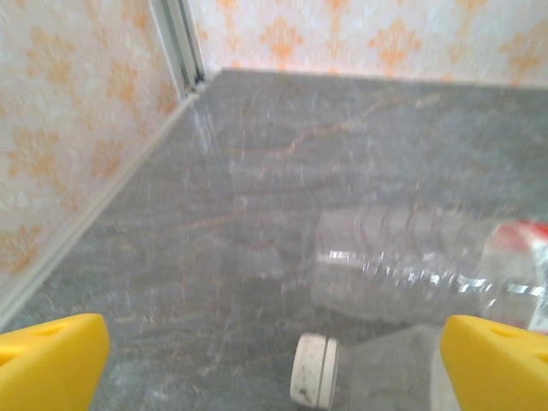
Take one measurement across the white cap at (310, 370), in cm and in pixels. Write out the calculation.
Physical size ≈ 1.9 cm
Edge pixels: (293, 368), (335, 374)
Apparent size = √((335 − 293)² + (374 − 368)²) = 42 px
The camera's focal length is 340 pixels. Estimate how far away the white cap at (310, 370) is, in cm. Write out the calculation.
Depth = focal length × physical size ÷ apparent size = 340 × 1.9 ÷ 42 = 15.4 cm
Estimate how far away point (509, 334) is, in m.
0.077
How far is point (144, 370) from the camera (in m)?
0.205
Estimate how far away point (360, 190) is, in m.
0.292
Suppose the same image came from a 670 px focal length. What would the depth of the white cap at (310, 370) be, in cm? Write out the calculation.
Depth = focal length × physical size ÷ apparent size = 670 × 1.9 ÷ 42 = 30.3 cm
